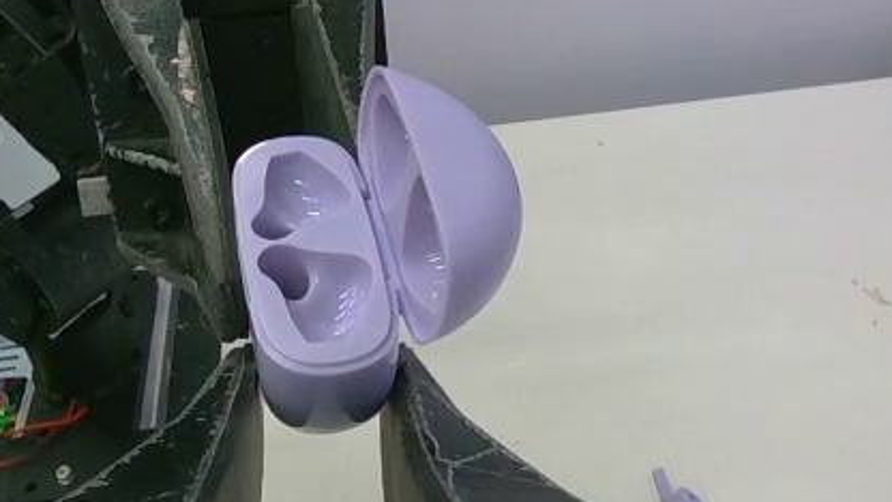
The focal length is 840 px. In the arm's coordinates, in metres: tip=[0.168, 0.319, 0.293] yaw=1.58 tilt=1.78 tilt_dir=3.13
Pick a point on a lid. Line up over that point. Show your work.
Lid: at (438, 170)
Going straight down, the gripper lands at: (326, 363)
Error right in the image ≈ 0.019 m
Error up in the image ≈ -0.012 m, ignoring height (the point only appears above the landing spot because of the viewpoint)
Image right, in the arm's axes = (cos(yaw), sin(yaw)) = (cos(1.58), sin(1.58)) = (-0.009, 1.000)
Image up, in the arm's axes = (-sin(yaw), cos(yaw)) = (-1.000, -0.009)
Move = error right × image right + error up × image up = 0.019 × (-0.009, 1.000) + (-0.012) × (-1.000, -0.009) = (0.012, 0.019) m
New position = tip + move = (0.168, 0.319) + (0.012, 0.019) = (0.180, 0.338) m
Distance to move = √(0.012² + 0.019²) = 0.022 m
Already lined up (within 0.02 m)? 0.022 ≥ 0.02, so no
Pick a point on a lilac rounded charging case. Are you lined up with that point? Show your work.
Lilac rounded charging case: at (348, 245)
Going straight down, the gripper lands at: (326, 363)
Error right in the image ≈ 0.006 m
Error up in the image ≈ -0.008 m, ignoring height (the point only appears above the landing spot because of the viewpoint)
Image right, in the arm's axes = (cos(yaw), sin(yaw)) = (cos(1.58), sin(1.58)) = (-0.009, 1.000)
Image up, in the arm's axes = (-sin(yaw), cos(yaw)) = (-1.000, -0.009)
Move = error right × image right + error up × image up = 0.006 × (-0.009, 1.000) + (-0.008) × (-1.000, -0.009) = (0.008, 0.006) m
New position = tip + move = (0.168, 0.319) + (0.008, 0.006) = (0.176, 0.325) m
Distance to move = √(0.008² + 0.006²) = 0.010 m
Lined up (within 0.02 m)? 0.010 < 0.02, so yes
